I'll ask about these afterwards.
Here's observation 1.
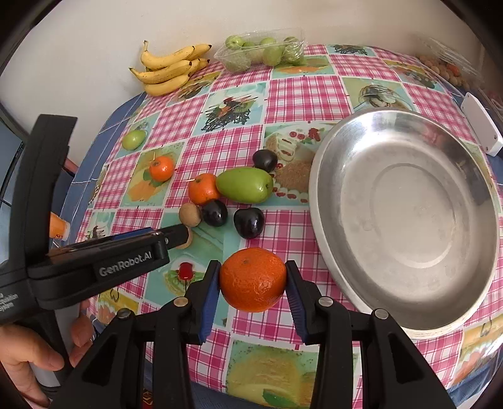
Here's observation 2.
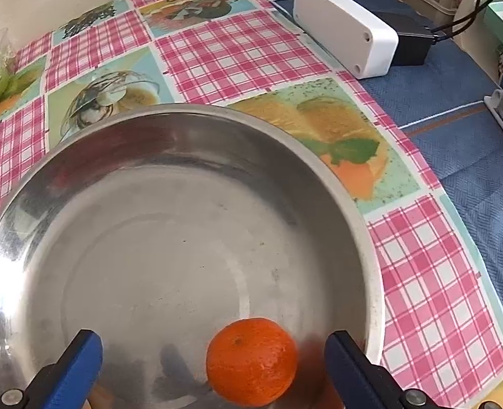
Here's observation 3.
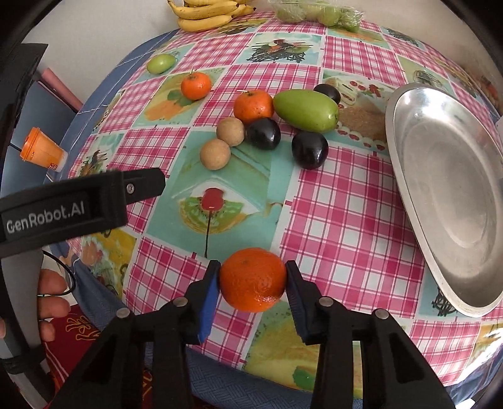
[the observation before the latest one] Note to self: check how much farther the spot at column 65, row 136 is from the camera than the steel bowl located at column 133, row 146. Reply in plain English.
How much farther the spot at column 65, row 136 is than the steel bowl located at column 133, row 146 from the camera: 36 mm.
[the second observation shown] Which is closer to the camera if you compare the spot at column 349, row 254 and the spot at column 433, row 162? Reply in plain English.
From the camera's viewpoint, the closer of the spot at column 349, row 254 and the spot at column 433, row 162 is the spot at column 349, row 254.
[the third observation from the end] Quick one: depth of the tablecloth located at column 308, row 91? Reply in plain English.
The tablecloth located at column 308, row 91 appears at a camera distance of 237 mm.
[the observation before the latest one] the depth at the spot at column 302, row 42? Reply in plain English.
The z-distance from the camera to the spot at column 302, row 42 is 253 mm.
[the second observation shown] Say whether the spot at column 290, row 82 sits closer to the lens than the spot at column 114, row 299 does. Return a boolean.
false
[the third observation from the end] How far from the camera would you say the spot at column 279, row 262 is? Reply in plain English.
Relative to the camera, the spot at column 279, row 262 sits at a depth of 104 mm.
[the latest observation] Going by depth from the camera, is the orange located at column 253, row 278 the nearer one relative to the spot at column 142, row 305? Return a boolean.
true
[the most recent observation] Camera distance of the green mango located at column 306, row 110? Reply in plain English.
The range from the camera to the green mango located at column 306, row 110 is 126 mm.
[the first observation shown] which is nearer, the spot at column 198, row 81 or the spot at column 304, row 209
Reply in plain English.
Between the spot at column 198, row 81 and the spot at column 304, row 209, the lens is nearest to the spot at column 304, row 209.
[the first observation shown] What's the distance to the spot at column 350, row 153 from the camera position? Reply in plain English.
The camera is separated from the spot at column 350, row 153 by 173 mm.
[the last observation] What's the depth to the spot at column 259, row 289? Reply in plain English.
By my estimate, the spot at column 259, row 289 is 93 mm from the camera.
